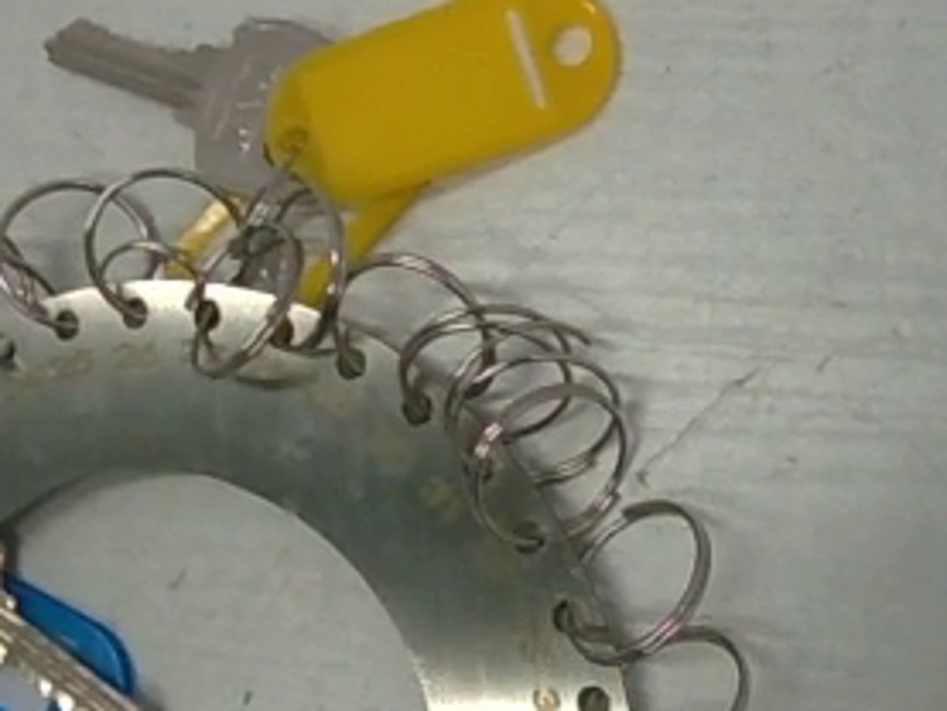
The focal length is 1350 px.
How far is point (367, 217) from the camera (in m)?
0.18
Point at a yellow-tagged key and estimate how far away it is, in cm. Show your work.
Location: (411, 100)
Edge pixels: (271, 155), (614, 30)
Size in pixels = √((614 - 271)² + (155 - 30)²) = 365 px
True size ≈ 4.8 cm
Depth = focal length · true size / size in pixels = 1350 · 4.8 / 365 = 17.8 cm
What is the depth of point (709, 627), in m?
0.17
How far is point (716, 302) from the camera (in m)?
0.16
